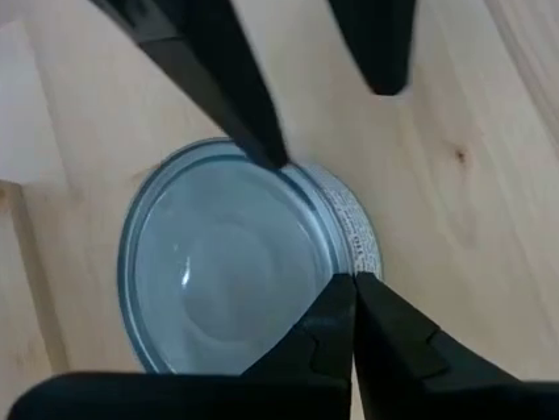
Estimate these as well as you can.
Question: How far does the camera sit from the spot at (466, 115) in inches? Round it. Return JSON.
Answer: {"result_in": 6}

Question: How far does the spot at (19, 366) lie from the point of view of this shot in inches? Round it. Return JSON.
Answer: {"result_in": 8}

Question: How far off is the spot at (96, 112) from whoever took this picture in inches? Round it. Return JSON.
Answer: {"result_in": 8}

Question: Which is the more faraway one, the spot at (522, 157) or the spot at (40, 55)? Return JSON.
Answer: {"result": "spot at (40, 55)"}

